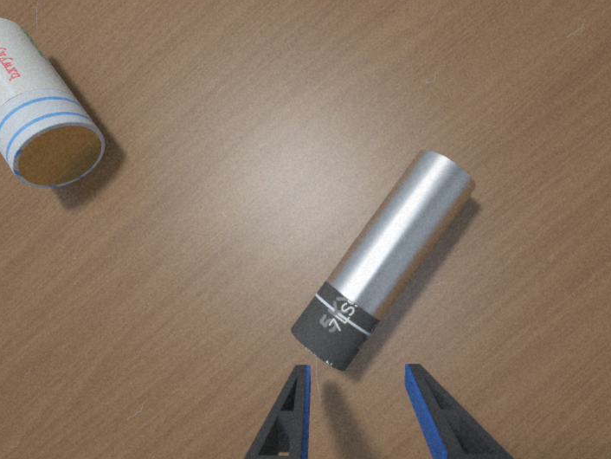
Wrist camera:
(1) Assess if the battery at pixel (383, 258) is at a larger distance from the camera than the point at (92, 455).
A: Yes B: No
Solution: B
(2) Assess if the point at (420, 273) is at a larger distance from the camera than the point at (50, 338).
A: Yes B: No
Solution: B
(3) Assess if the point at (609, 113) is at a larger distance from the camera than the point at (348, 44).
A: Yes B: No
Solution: B
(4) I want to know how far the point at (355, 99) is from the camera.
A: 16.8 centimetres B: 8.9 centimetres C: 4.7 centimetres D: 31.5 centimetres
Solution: A
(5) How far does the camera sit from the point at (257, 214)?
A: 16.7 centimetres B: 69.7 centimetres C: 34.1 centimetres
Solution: A
